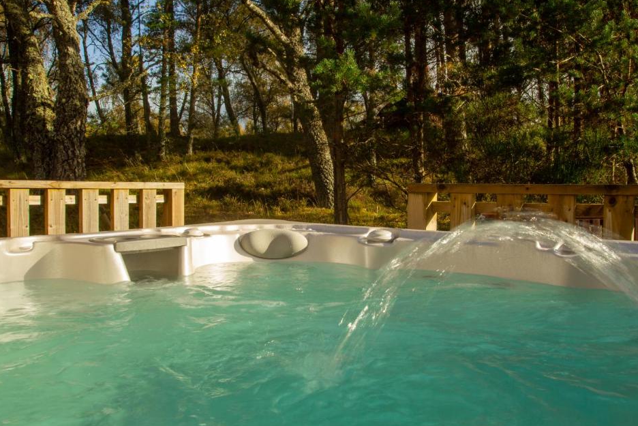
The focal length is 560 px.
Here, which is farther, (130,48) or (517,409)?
(130,48)

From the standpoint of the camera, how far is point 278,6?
5.05 metres

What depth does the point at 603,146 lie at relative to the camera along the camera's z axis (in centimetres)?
456

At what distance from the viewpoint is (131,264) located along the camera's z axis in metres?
2.97

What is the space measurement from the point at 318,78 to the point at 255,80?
1077cm

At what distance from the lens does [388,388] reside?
161 centimetres

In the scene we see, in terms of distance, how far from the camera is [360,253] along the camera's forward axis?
332 centimetres

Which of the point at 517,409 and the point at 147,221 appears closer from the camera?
the point at 517,409

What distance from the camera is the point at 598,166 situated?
4677 mm

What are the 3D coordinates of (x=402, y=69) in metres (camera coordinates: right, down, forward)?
(0.82, -1.40, 5.45)

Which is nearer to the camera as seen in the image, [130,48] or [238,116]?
[130,48]

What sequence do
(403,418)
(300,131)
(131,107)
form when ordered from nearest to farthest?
(403,418) → (300,131) → (131,107)

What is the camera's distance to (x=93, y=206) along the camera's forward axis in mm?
4405

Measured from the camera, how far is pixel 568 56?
5012mm

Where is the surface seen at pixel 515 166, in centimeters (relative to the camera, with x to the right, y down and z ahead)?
(177, -42, 500)

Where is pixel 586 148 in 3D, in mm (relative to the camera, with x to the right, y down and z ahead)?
(2236, -535, 4644)

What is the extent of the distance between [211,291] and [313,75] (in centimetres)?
304

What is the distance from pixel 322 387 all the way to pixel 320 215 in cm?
576

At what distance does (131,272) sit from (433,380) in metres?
1.88

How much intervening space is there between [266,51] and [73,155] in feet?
8.57

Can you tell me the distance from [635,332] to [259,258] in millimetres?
2128

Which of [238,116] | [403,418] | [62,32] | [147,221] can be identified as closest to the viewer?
[403,418]

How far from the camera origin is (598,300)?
95.8 inches
